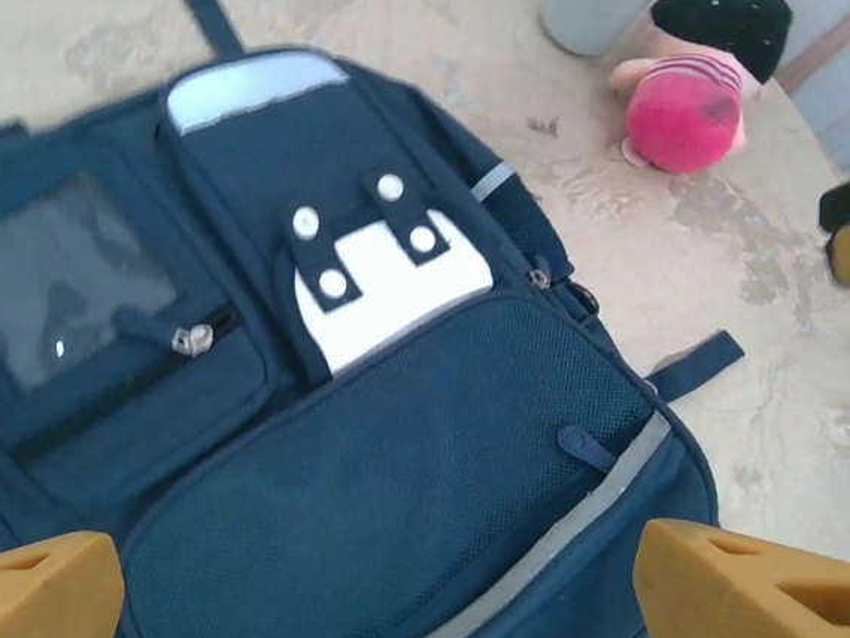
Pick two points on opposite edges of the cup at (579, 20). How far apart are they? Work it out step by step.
Real size ≈ 7.7 cm
Edge pixels: (542, 20), (634, 20)
Size in the image = 634 - 542 = 92 px
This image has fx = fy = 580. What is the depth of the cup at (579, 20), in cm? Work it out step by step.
Depth = focal length × real size / size in the image = 580 × 7.7 / 92 = 48.5 cm
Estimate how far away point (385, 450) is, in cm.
25.2
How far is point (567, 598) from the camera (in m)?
0.228
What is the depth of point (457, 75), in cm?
47.6
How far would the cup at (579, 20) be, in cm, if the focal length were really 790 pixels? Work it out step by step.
Depth = focal length × real size / size in the image = 790 × 7.7 / 92 = 66.1 cm
